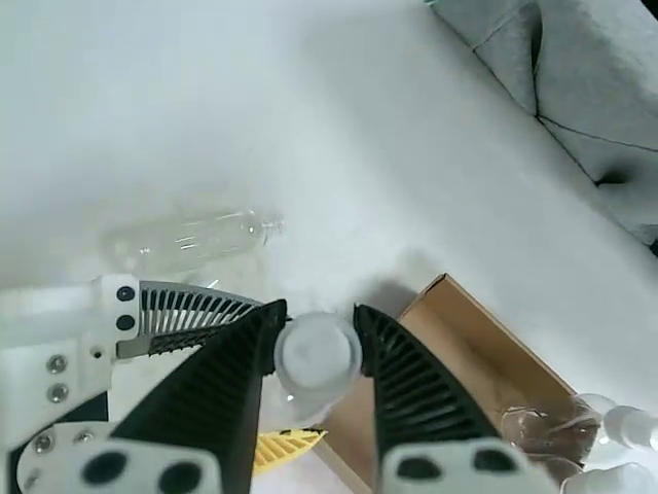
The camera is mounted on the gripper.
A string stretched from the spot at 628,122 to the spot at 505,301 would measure 164 mm.
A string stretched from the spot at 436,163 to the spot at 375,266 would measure 121 mm.
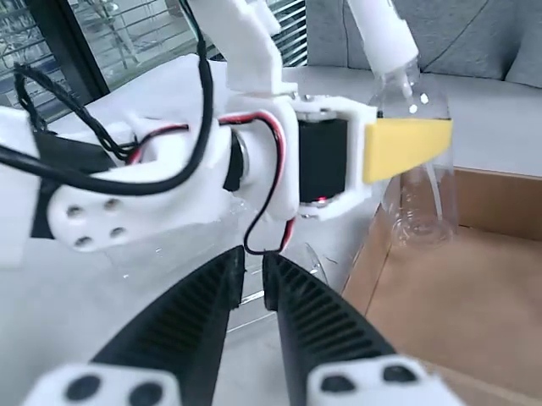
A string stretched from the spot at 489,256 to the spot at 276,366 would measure 161 mm.
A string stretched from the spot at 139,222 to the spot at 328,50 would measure 443 mm.
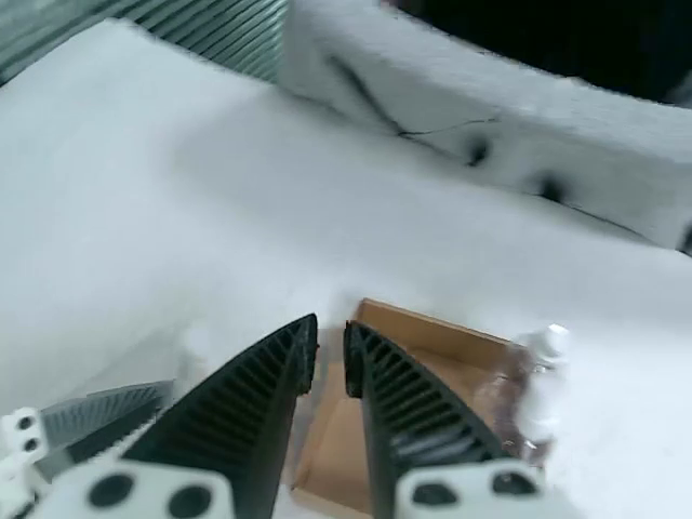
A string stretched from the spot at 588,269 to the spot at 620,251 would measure 40 mm.
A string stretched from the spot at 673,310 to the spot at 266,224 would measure 380 mm.
